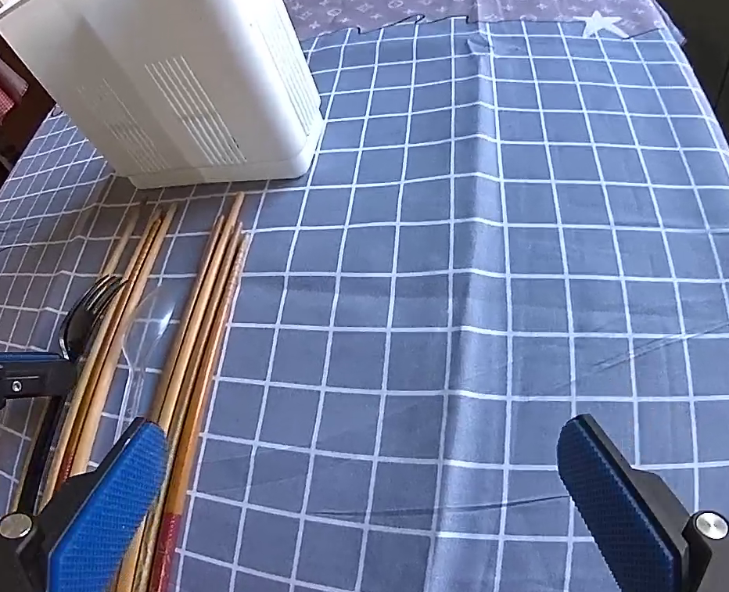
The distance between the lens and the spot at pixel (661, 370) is 17 cm.
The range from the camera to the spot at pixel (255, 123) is 22 cm.
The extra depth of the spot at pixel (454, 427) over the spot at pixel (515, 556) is 3 cm.
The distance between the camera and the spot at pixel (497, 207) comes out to 22 cm.
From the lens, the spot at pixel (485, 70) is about 27 cm away.
